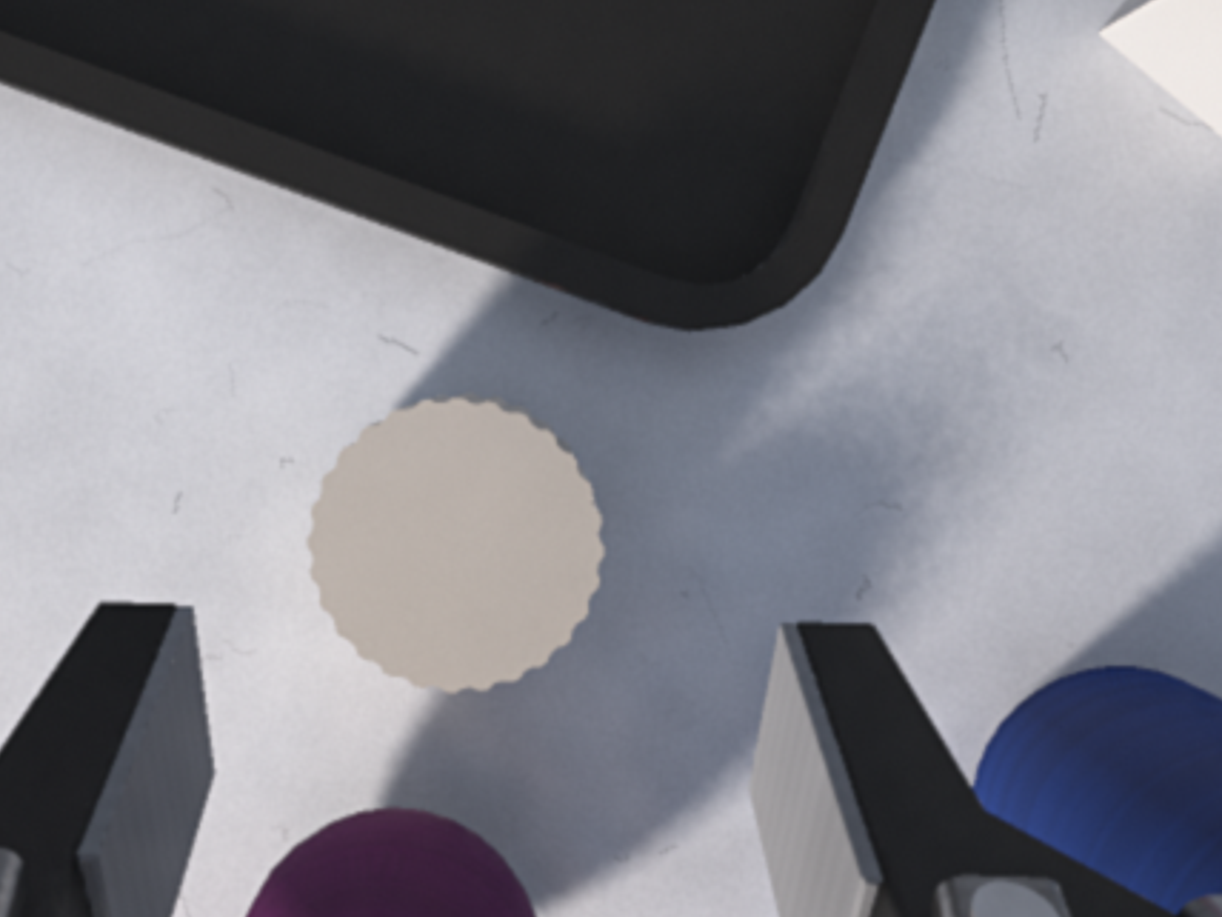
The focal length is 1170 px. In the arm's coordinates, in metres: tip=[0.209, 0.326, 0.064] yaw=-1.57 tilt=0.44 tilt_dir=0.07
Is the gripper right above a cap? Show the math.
Cap: pixel (455, 544)
Going straight down, the gripper lands at: (503, 571)
Gap right in the image ≈ -0.006 m
Gap up in the image ≈ 0.003 m
Image right, in the arm's axes = (cos(yaw), sin(yaw)) = (cos(-1.57), sin(-1.57)) = (0.001, -1.000)
Image up, in the arm's axes = (-sin(yaw), cos(yaw)) = (1.000, 0.001)
Move = gap right * image right + gap up * image up = -0.006 * (0.001, -1.000) + 0.003 * (1.000, 0.001) = (0.003, 0.006) m
New position = tip + move = (0.209, 0.326) + (0.003, 0.006) = (0.212, 0.332) m
Distance to move = sqrt(0.003^2 + 0.006^2) = 0.007 m
Lined up (within 0.02 m)? 0.007 < 0.02, so yes
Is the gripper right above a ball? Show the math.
Ball: pixel (392, 907)
Going straight down, the gripper lands at: (503, 571)
Gap right in the image ≈ -0.012 m
Gap up in the image ≈ -0.041 m
Image right, in the arm's axes = (cos(yaw), sin(yaw)) = (cos(-1.57), sin(-1.57)) = (0.001, -1.000)
Image up, in the arm's axes = (-sin(yaw), cos(yaw)) = (1.000, 0.001)
Move = gap right * image right + gap up * image up = -0.012 * (0.001, -1.000) + (-0.041) * (1.000, 0.001) = (-0.041, 0.012) m
New position = tip + move = (0.209, 0.326) + (-0.041, 0.012) = (0.168, 0.338) m
Distance to move = sqrt((-0.041)^2 + 0.012^2) = 0.043 m
Lined up (within 0.02 m)? 0.043 >= 0.02, so no
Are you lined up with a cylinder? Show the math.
Cylinder: pixel (1197, 798)
Going straight down, the gripper lands at: (503, 571)
Gap right in the image ≈ 0.080 m
Gap up in the image ≈ -0.020 m
Image right, in the arm's axes = (cos(yaw), sin(yaw)) = (cos(-1.57), sin(-1.57)) = (0.001, -1.000)
Image up, in the arm's axes = (-sin(yaw), cos(yaw)) = (1.000, 0.001)
Move = gap right * image right + gap up * image up = 0.080 * (0.001, -1.000) + (-0.020) * (1.000, 0.001) = (-0.020, -0.080) m
New position = tip + move = (0.209, 0.326) + (-0.020, -0.080) = (0.189, 0.246) m
Distance to move = sqrt((-0.020)^2 + (-0.080)^2) = 0.082 m
Lined up (within 0.02 m)? 0.082 >= 0.02, so no
